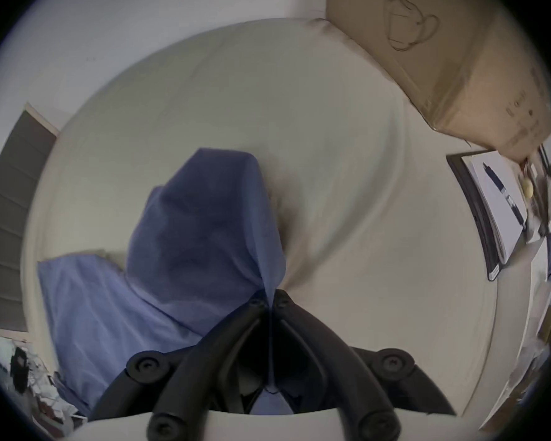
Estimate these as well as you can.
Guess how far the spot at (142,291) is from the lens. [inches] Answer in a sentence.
From where the picture was taken, the spot at (142,291) is about 4.7 inches away.

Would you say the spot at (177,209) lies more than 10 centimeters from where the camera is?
yes

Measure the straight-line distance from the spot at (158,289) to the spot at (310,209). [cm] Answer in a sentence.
Measured in 3D, the distance from the spot at (158,289) to the spot at (310,209) is 14.2 centimeters.

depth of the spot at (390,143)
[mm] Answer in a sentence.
The distance between the lens and the spot at (390,143) is 148 millimeters.

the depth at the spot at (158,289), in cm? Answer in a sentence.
The range from the camera to the spot at (158,289) is 12.1 centimeters.

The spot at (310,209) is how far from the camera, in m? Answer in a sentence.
The z-distance from the camera to the spot at (310,209) is 0.134 meters.

